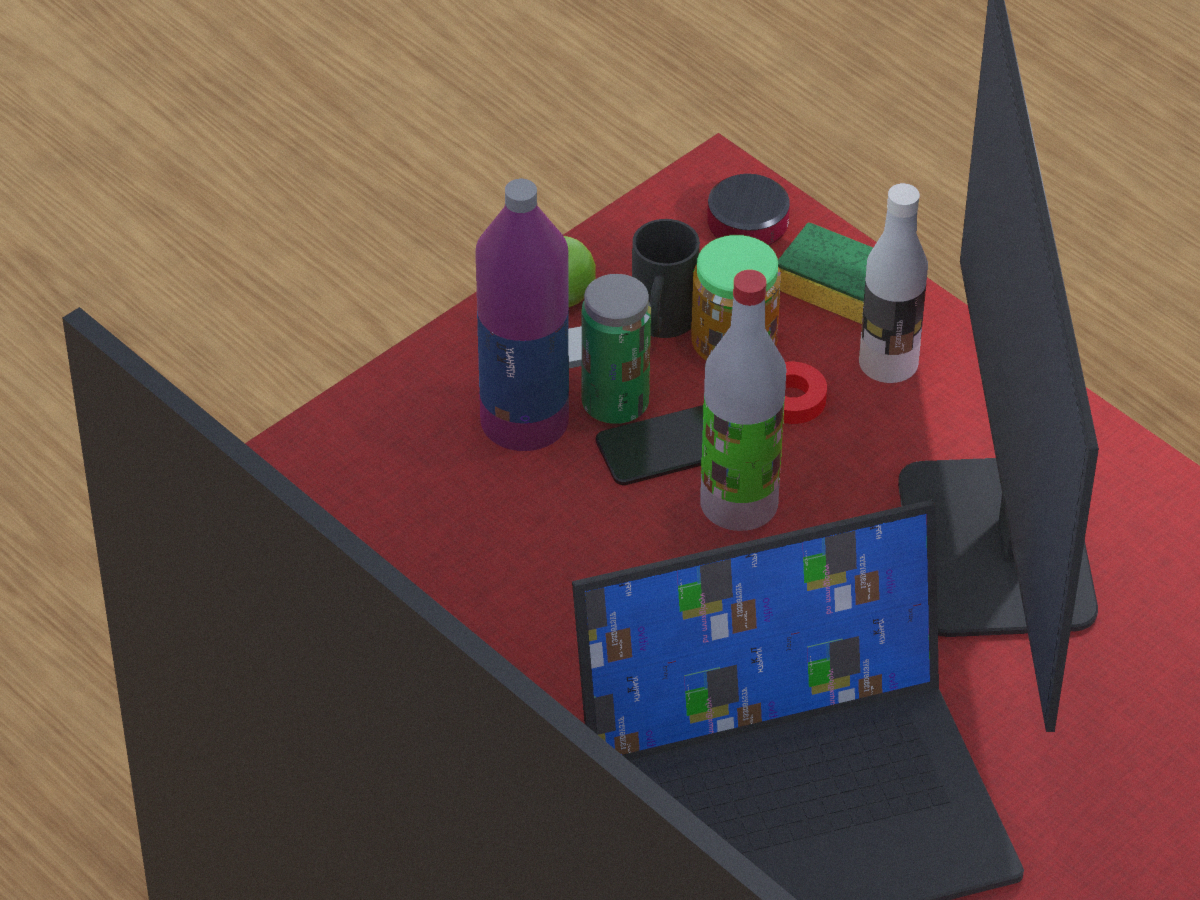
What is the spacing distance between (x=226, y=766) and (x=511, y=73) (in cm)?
194.9

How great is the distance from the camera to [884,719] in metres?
3.311

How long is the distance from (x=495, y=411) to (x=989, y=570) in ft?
1.658

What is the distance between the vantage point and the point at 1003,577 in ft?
11.262

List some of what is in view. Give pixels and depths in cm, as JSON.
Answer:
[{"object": "can", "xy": [748, 208], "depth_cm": 374.1}, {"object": "sponge", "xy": [826, 271], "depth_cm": 367.3}]

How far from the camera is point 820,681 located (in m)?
3.294

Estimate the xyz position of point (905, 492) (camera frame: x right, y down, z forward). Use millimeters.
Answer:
(297, 41, 3506)

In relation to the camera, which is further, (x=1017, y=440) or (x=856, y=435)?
(x=856, y=435)

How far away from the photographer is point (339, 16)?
5.362 meters

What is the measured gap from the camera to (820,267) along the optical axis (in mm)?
3677

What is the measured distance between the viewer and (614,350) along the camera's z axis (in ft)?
11.472

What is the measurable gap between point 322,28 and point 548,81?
14.00 inches

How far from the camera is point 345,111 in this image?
521.9cm

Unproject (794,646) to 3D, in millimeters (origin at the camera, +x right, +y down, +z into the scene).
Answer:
(176, 178, 3264)

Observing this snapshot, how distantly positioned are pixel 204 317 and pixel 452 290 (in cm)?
34.2

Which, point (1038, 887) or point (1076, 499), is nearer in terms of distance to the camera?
point (1076, 499)

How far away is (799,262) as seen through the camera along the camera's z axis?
3.682m

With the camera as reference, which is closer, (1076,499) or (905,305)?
(1076,499)
